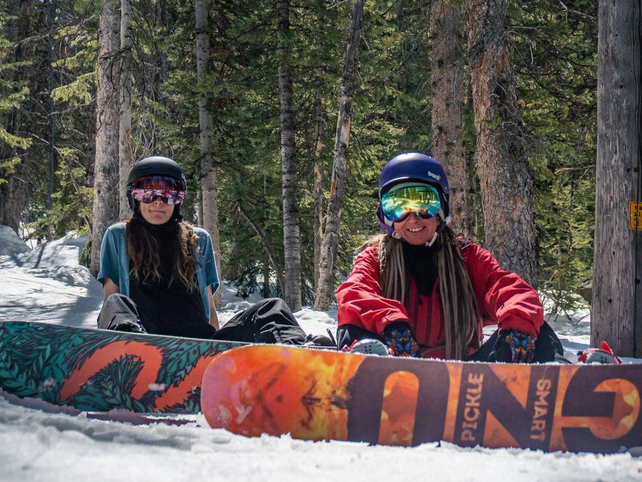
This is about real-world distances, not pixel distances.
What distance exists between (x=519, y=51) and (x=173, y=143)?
8.92 metres

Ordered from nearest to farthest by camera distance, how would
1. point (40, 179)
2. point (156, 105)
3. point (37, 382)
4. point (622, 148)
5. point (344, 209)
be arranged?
point (37, 382), point (622, 148), point (156, 105), point (344, 209), point (40, 179)

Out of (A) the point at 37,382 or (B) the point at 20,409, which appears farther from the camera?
(A) the point at 37,382

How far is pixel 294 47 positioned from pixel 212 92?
6.59ft

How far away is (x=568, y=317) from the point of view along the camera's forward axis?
40.8 feet

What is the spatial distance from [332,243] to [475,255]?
8837 millimetres

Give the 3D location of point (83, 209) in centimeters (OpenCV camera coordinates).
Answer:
(-720, -96, 1801)

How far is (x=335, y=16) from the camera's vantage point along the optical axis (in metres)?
13.4

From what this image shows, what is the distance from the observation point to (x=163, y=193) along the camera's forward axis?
420 centimetres

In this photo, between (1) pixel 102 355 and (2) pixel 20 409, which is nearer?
(2) pixel 20 409

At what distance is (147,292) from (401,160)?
2.03 meters

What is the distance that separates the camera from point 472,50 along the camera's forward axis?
792 centimetres

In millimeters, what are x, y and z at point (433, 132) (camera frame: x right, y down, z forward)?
(2166, -2077, 11263)

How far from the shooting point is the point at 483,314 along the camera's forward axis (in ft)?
11.2

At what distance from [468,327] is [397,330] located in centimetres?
54

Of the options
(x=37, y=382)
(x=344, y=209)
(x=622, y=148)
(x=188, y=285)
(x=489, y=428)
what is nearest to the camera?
(x=489, y=428)

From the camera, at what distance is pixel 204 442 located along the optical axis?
7.47ft

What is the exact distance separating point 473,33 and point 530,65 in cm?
255

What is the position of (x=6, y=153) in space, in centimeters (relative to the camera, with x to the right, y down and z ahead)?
(-1176, -327, 2236)

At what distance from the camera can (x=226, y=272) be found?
21167 millimetres

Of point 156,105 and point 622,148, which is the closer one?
point 622,148

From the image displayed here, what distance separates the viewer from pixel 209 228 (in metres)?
13.1

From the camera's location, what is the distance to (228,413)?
2.58 m
